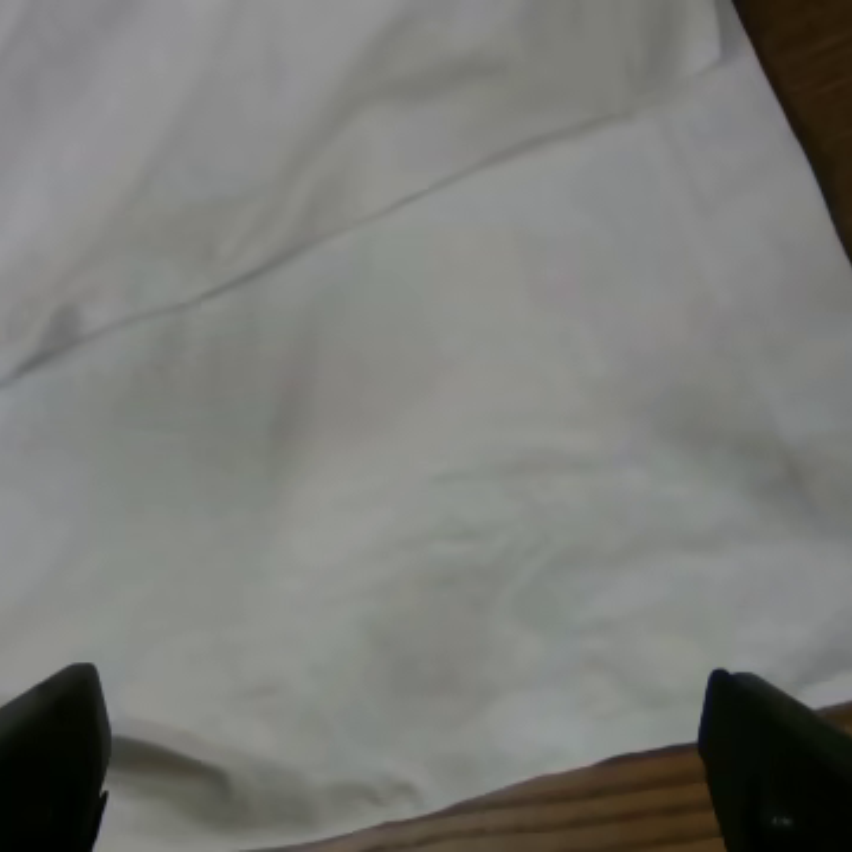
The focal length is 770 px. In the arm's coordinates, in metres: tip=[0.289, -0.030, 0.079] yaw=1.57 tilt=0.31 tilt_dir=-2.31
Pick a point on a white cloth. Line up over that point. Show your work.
White cloth: pixel (479, 474)
Where the gripper would land: (512, 489)
Error right in the picture ≈ -0.008 m
Error up in the picture ≈ 0.003 m
Picture right, in the arm's axes = (cos(yaw), sin(yaw)) = (cos(1.57), sin(1.57)) = (0.001, 1.000)
Picture up, in the arm's axes = (-sin(yaw), cos(yaw)) = (-1.000, 0.001)
Move = error right × picture right + error up × picture up = -0.008 × (0.001, 1.000) + 0.003 × (-1.000, 0.001) = (-0.003, -0.008) m
Goal = tip + move = (0.289, -0.030) + (-0.003, -0.008) = (0.286, -0.038) m
Length of the move = √((-0.003)² + (-0.008)²) = 0.009 m
Lined up to begin with (within 0.02 m)? 0.009 < 0.02, so yes
